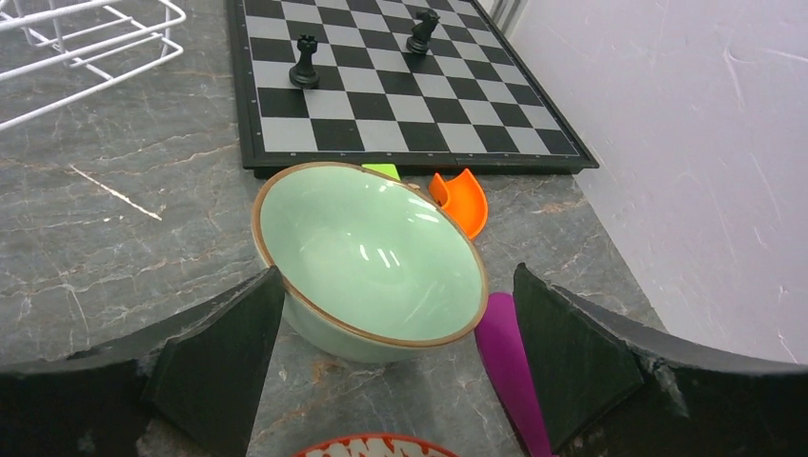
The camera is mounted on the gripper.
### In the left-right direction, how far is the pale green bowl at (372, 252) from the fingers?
1.4 cm left

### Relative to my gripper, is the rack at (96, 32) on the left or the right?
left

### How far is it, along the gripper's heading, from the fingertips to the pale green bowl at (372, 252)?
around 4.6 cm

